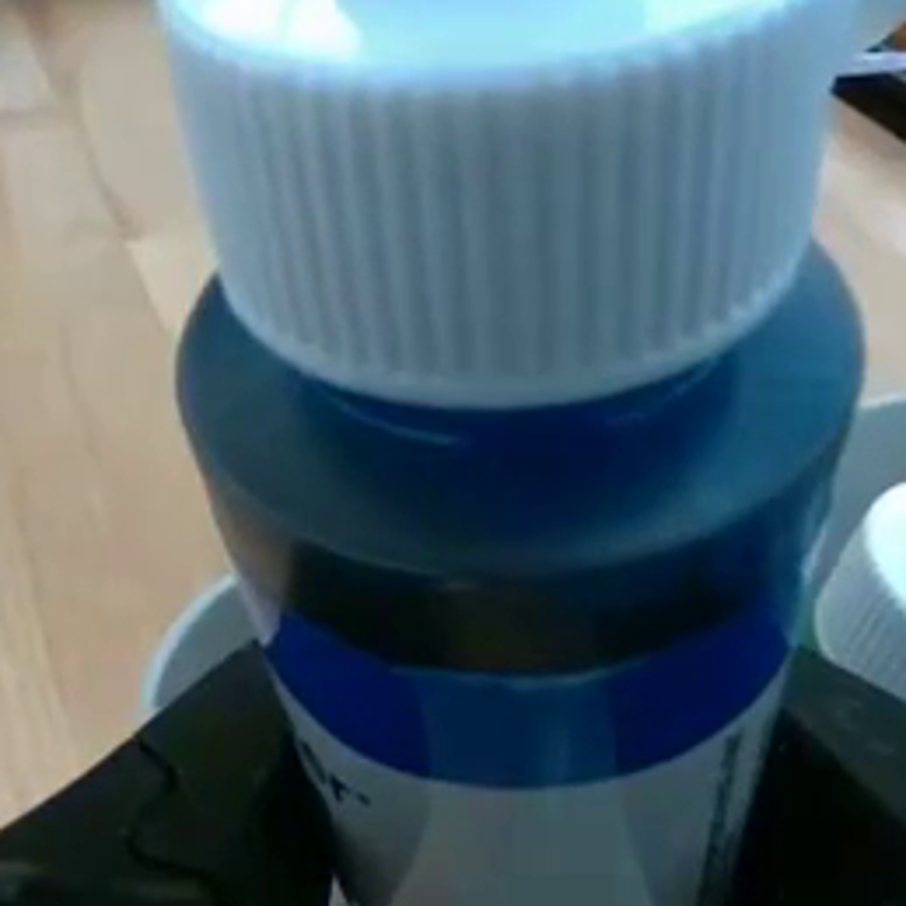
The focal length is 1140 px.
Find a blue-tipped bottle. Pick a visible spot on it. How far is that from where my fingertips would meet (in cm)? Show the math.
Where the fingertips would meet: pixel (508, 639), depth ≈ 10.9 cm
Blue-tipped bottle: pixel (505, 8), depth ≈ 4.3 cm
Ahead = object depth − fingertip depth = 4.3 − 10.9 = -6.6 cm
Right of the fingertips ≈ -0.6 cm
Down from the fingertips ≈ -3.5 cm
Straight-line distance = √(ahead² + right² + down²) = √((-6.6)² + (-0.6)² + (-3.5)²) = 7.5 cm
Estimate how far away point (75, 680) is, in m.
0.210
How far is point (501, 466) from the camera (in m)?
0.054
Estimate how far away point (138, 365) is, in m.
0.285
